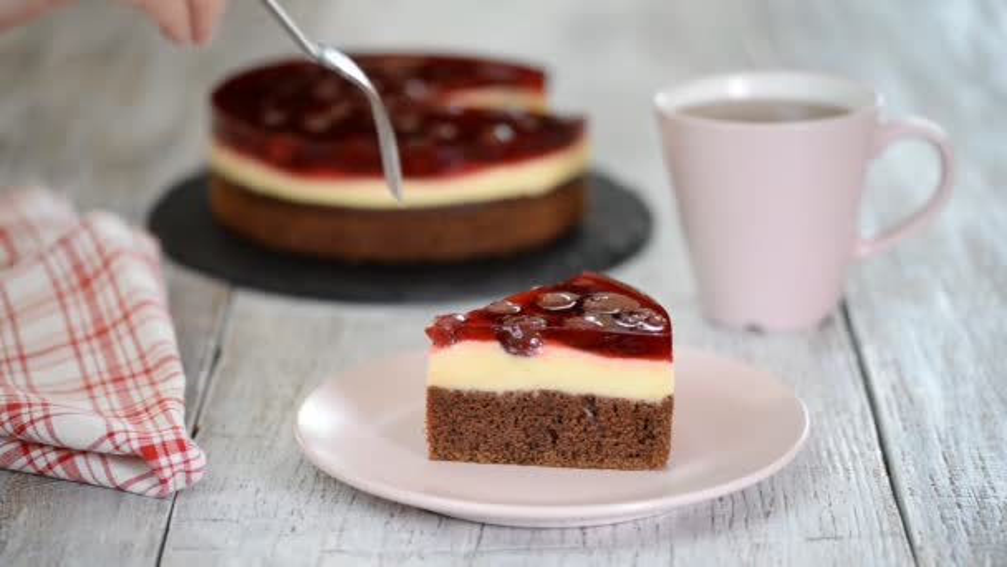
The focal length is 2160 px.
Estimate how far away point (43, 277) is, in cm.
93.7
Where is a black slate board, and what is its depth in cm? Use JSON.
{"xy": [406, 282], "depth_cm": 98.9}
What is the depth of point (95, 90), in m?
1.322
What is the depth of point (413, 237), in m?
1.005
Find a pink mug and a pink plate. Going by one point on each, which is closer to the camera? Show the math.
Pink mug: at (780, 191), depth ~ 91.2 cm
Pink plate: at (698, 468), depth ~ 79.6 cm
Depths: 79.6 < 91.2
Answer: pink plate
